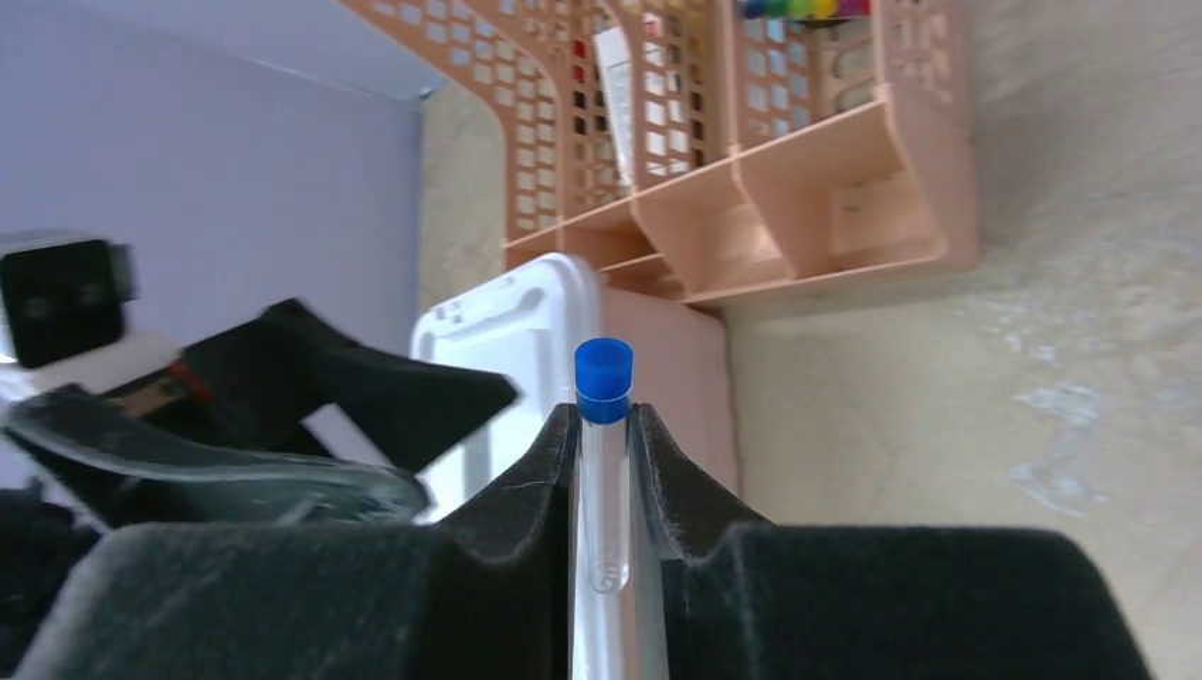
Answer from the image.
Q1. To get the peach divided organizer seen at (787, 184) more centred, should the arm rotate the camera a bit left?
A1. No.

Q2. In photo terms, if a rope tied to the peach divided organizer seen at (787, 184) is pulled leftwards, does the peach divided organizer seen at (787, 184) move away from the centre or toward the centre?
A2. Toward the centre.

